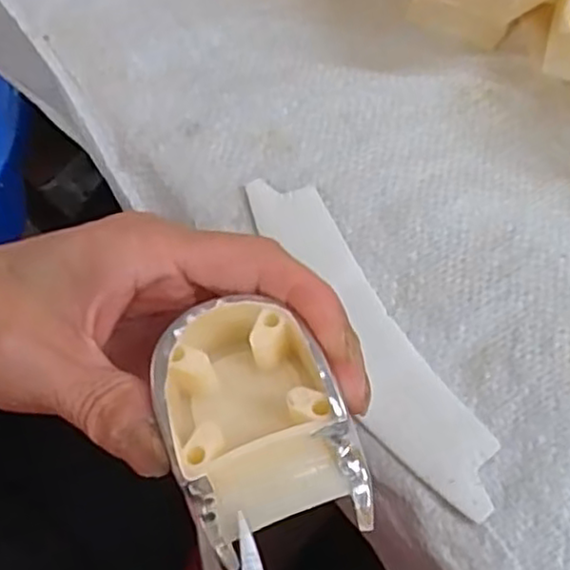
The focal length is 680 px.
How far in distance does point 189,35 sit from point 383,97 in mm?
96

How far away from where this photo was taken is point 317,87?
313mm

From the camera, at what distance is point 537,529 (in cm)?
22.1

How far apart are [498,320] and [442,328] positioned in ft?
0.071

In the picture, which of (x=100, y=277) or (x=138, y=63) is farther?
(x=138, y=63)

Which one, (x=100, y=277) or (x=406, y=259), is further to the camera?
(x=406, y=259)

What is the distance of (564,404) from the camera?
9.30 inches

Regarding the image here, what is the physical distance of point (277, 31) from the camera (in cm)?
32.9

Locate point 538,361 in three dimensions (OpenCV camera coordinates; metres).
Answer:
(0.094, 0.028, 0.246)

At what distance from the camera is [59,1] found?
13.71 inches

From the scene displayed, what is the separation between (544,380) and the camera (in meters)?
0.242

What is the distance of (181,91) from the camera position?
319 millimetres

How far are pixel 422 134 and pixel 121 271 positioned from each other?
15.8cm

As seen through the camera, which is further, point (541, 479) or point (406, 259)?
point (406, 259)

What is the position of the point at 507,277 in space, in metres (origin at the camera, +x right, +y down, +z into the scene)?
(0.088, -0.003, 0.263)

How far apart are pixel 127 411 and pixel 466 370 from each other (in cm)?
12.8

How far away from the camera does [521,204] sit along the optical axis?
0.906 ft

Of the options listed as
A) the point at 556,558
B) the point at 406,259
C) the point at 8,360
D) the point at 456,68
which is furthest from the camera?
the point at 456,68

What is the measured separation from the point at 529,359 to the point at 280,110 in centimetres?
15.4

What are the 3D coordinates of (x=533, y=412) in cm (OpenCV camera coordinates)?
(9.0, 4.6, 23.8)

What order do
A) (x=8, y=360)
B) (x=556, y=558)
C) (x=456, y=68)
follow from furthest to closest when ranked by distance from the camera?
(x=456, y=68) > (x=556, y=558) > (x=8, y=360)

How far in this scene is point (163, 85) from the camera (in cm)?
32.4

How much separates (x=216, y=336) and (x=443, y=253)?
112 mm
